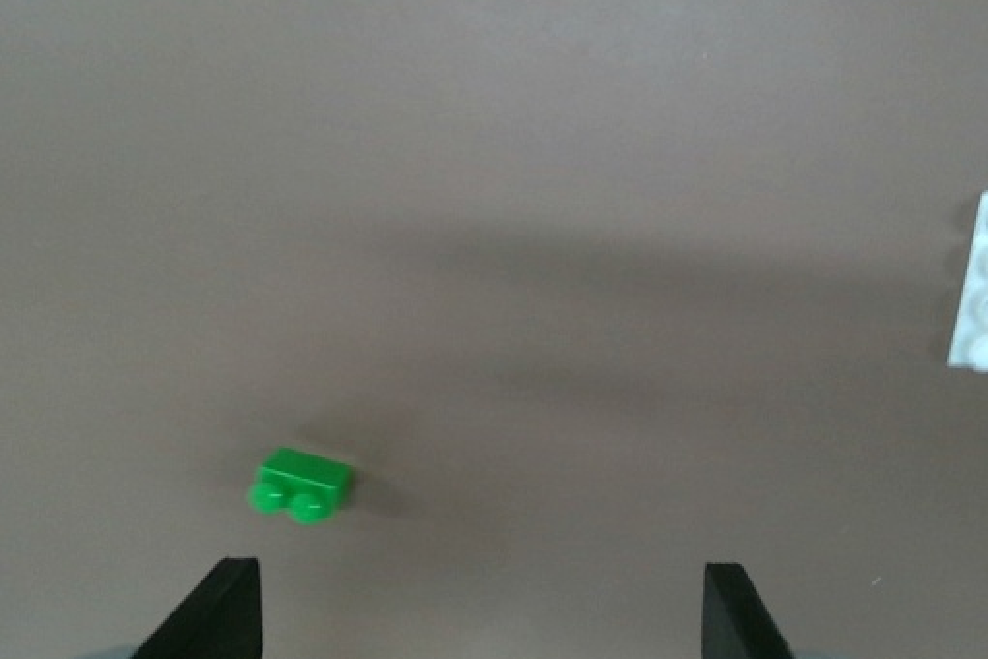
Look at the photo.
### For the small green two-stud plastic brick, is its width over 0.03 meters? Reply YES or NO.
YES.

